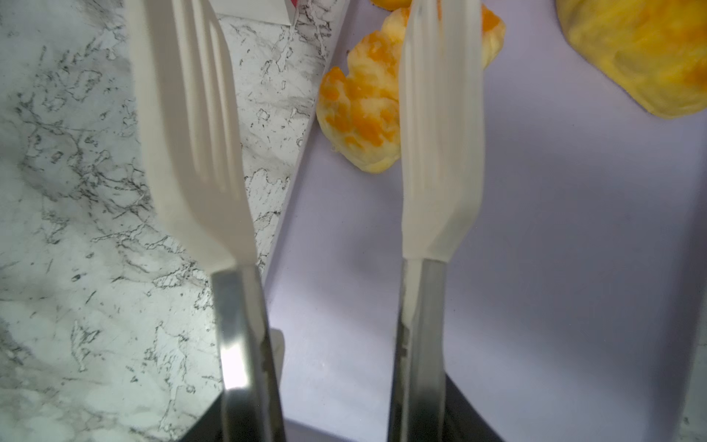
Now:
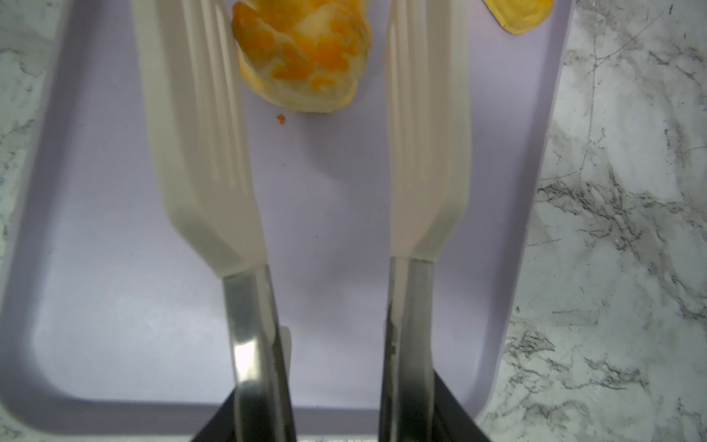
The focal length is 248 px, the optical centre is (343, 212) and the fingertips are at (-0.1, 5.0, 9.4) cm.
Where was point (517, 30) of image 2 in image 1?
[669, 116]
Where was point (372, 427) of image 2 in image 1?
out of view
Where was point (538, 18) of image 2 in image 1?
[698, 107]
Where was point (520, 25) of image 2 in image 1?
[674, 112]
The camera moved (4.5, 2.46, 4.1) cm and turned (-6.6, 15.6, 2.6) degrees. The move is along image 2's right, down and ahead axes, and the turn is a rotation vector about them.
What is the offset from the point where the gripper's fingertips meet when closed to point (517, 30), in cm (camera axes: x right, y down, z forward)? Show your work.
Same point in image 1: (669, 116)
Lens distortion: small, but non-square pixels can throw off triangulation
Depth ≈ 16.9 cm
Right of the camera ≈ 12.0 cm
Down from the camera ≈ -11.6 cm
Offset = (right, down, depth) − fingertips = (12.0, -11.6, 16.9) − (-0.1, 5.0, 9.4) = (12.1, -16.6, 7.5) cm
Between the fingers? no
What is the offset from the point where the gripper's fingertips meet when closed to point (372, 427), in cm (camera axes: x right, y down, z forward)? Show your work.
Same point in image 1: out of view, so can't triangulate
Depth ≈ 15.3 cm
Right of the camera ≈ 1.8 cm
Down from the camera ≈ 12.5 cm
Offset = (right, down, depth) − fingertips = (1.8, 12.5, 15.3) − (-0.1, 5.0, 9.4) = (1.9, 7.5, 5.9) cm
Between the fingers? no
